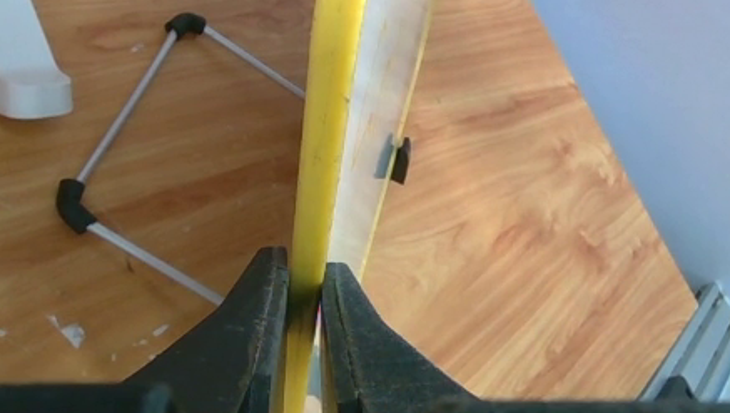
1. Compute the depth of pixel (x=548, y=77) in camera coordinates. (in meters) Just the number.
0.729
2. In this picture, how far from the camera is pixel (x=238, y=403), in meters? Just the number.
0.072
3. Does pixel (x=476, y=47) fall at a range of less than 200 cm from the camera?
yes
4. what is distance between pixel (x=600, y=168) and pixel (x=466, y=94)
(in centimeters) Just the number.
20.4
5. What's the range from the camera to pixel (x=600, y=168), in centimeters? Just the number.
73.0
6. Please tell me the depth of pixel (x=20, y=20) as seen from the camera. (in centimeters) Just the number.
30.7
